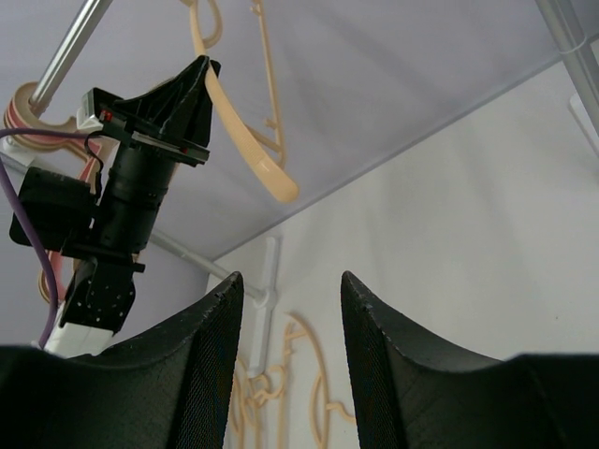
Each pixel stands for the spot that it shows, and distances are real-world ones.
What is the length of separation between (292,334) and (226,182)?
436 millimetres

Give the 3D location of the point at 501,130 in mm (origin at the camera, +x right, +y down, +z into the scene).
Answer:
(375, -181, 675)

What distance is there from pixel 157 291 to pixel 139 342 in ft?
3.59

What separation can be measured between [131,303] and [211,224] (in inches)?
28.61

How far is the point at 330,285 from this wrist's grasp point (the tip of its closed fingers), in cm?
63.9

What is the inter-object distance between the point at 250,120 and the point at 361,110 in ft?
0.81

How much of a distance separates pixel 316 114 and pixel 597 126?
0.51 m

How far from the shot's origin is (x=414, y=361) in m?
0.07

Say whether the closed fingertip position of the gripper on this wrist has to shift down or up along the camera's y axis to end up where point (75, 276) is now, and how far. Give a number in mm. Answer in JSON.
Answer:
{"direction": "down", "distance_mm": 32}

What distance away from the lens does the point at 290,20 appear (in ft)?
2.16

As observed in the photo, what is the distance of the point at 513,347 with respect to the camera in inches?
19.01

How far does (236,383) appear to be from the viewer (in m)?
0.82

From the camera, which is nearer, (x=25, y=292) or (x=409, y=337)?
(x=409, y=337)

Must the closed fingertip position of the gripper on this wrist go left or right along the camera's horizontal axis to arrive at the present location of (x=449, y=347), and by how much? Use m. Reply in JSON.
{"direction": "right", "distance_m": 0.036}

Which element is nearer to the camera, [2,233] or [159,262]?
[2,233]

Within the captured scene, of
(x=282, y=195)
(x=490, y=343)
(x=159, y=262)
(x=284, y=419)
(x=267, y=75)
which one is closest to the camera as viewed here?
(x=282, y=195)

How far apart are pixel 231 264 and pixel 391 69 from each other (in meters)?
0.70

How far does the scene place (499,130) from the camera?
679 millimetres

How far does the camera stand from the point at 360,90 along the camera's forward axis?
2.479 feet

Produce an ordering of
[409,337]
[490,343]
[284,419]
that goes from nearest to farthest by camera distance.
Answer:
[409,337] < [490,343] < [284,419]

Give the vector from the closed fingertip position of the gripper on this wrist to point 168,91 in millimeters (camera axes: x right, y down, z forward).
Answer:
(-122, -152, 202)

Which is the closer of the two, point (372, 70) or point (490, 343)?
point (490, 343)

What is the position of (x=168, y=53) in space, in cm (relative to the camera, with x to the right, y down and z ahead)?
(-25.7, -34.0, 71.1)

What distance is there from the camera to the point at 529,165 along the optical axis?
0.60 m

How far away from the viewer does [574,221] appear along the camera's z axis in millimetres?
509

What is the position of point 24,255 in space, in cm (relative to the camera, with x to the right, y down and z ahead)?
(-65.3, 6.7, 86.2)

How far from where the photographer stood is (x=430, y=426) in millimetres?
58
